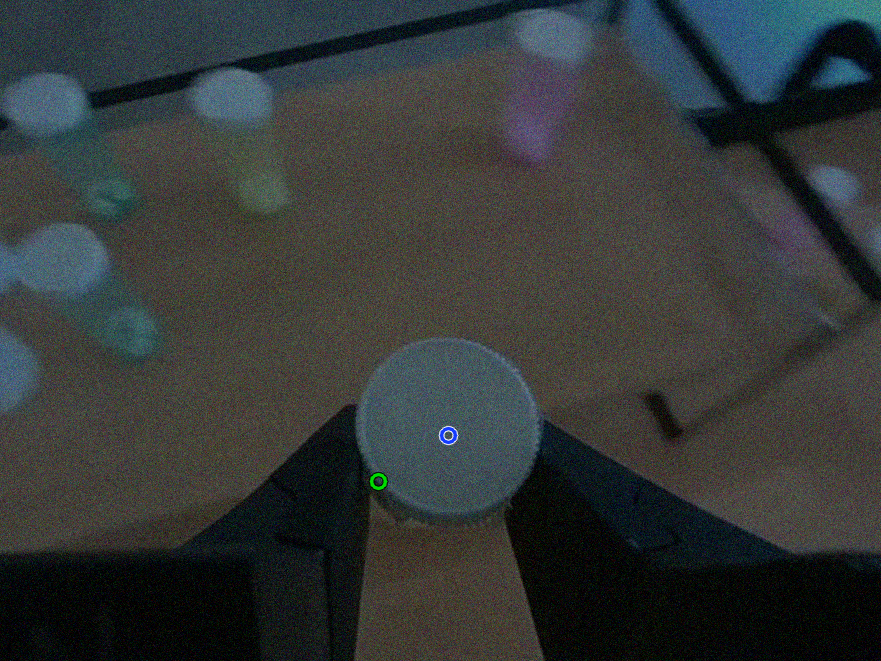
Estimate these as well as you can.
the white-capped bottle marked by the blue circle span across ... 2.7 cm
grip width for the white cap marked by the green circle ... 2.7 cm
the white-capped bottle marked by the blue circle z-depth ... 8.7 cm
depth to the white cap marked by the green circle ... 8.6 cm
